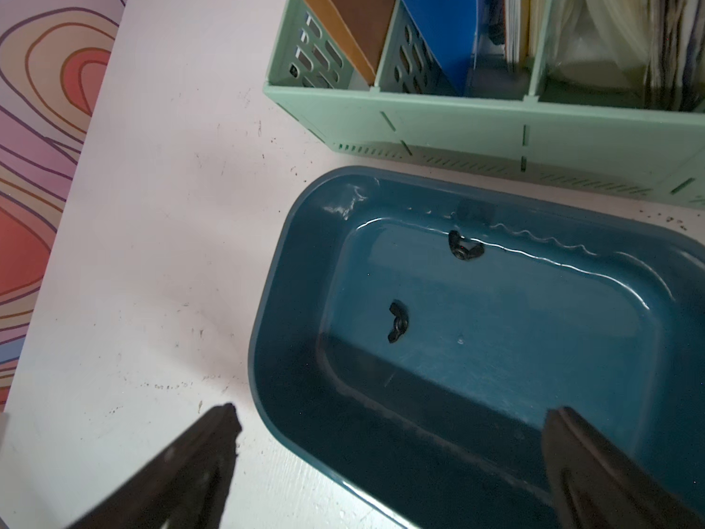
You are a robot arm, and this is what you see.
To reach the glossy teal plastic tub located at (596, 315), the hand has to go right.
Along where the gripper points, the separation between its tips and the glossy teal plastic tub located at (596, 315) is 10 centimeters.
